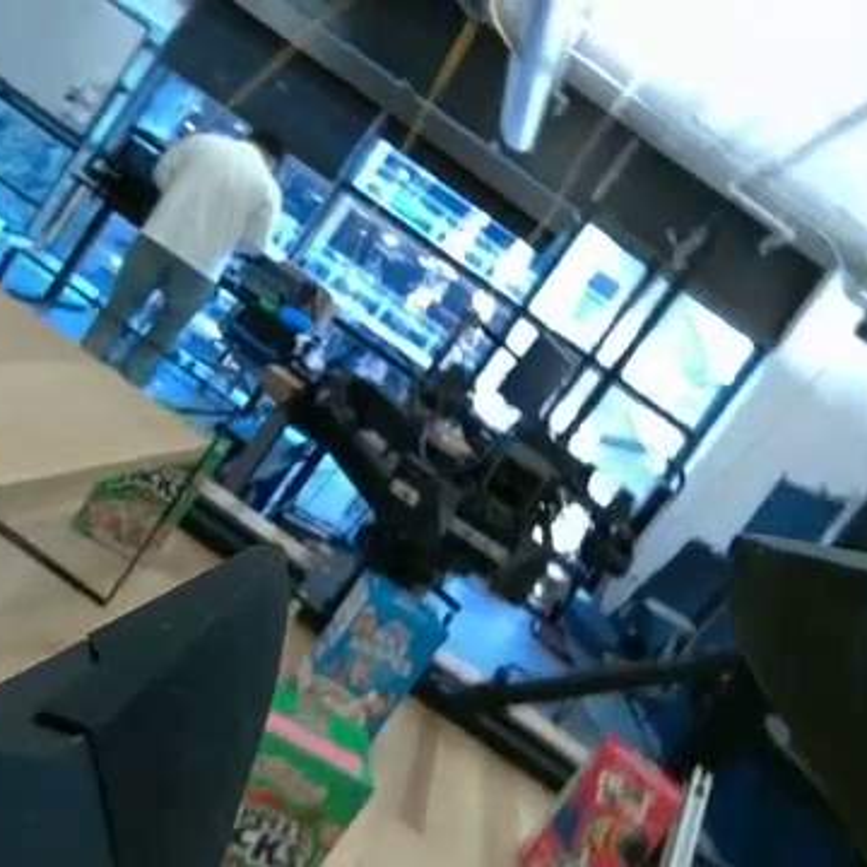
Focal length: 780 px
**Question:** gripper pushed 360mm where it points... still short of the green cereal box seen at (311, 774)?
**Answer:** No.

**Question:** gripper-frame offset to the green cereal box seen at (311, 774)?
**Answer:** The gripper should go 6.4cm left, 19.8cm down and 17.3cm forward.

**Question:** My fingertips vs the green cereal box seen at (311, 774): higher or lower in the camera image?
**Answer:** In the camera image, the fingertips appear higher than the green cereal box seen at (311, 774).

